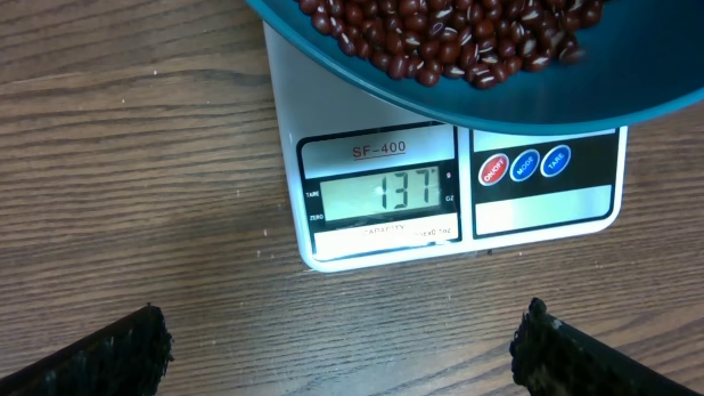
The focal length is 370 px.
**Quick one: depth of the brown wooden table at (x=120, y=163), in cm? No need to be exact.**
17

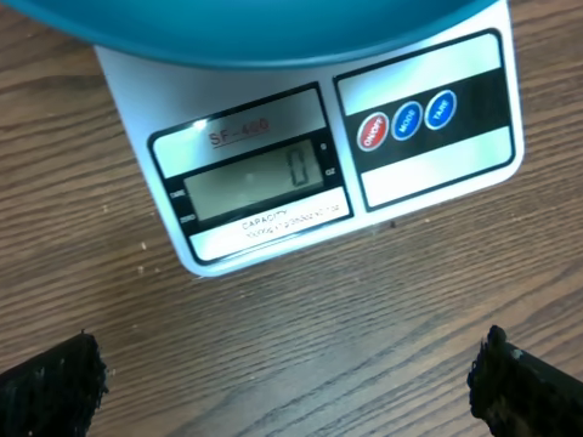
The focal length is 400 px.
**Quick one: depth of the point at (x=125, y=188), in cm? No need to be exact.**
17

